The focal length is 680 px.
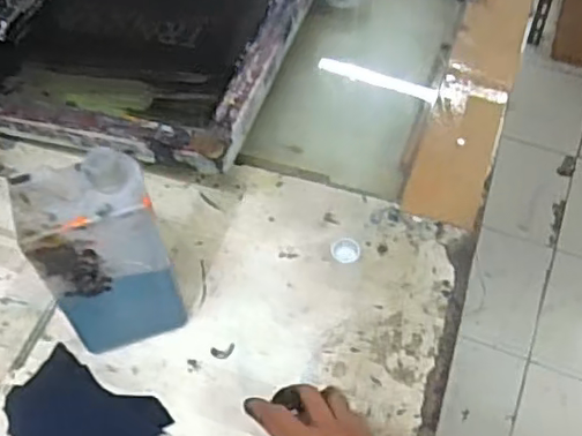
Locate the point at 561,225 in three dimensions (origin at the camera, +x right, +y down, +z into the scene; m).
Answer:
(0.623, 0.017, 1.561)

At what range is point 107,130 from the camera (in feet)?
2.231

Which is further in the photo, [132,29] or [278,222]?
[132,29]

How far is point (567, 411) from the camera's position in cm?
134.0

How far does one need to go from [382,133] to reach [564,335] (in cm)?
88.1

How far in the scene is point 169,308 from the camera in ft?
1.956

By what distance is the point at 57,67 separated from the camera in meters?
0.793

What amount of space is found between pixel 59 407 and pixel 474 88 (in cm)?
54.6

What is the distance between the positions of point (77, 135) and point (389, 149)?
0.328 m

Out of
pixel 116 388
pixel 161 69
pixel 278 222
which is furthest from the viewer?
pixel 161 69

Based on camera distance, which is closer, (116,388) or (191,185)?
(116,388)

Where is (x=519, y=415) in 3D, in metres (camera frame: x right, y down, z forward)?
(0.451, 0.391, 1.342)

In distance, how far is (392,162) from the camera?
2.433 ft

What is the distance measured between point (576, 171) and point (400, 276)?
1.130 metres

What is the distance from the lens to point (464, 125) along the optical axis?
0.753 metres

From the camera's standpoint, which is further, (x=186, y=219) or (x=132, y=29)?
(x=132, y=29)

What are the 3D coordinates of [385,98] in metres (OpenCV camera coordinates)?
(0.107, -0.136, 0.777)

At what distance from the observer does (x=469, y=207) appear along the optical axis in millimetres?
698

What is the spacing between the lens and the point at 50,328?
0.637 m

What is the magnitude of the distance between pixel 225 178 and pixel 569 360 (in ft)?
3.229

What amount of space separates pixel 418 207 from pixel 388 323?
0.139m

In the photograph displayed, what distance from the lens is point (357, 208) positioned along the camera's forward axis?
703 mm

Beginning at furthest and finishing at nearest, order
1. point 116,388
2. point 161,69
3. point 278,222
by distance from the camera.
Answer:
1. point 161,69
2. point 278,222
3. point 116,388
